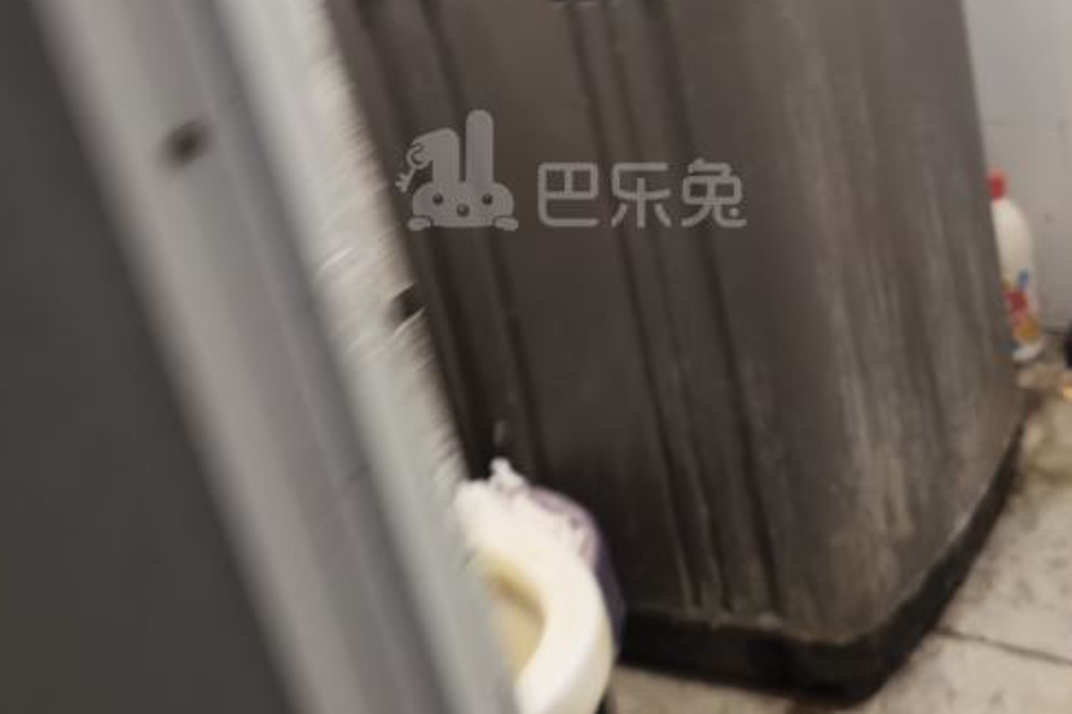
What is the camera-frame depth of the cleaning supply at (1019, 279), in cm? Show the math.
Opposite edges: (1002, 174), (1030, 363)
Actual span across the line of sight ≈ 25.2 cm
Span in pixels = √((1030 − 1002)² + (363 − 174)²) = 191 px
Focal length ≈ 1630 px
Depth = focal length × actual span / span in pixels = 1630 × 25.2 / 191 = 215.1 cm
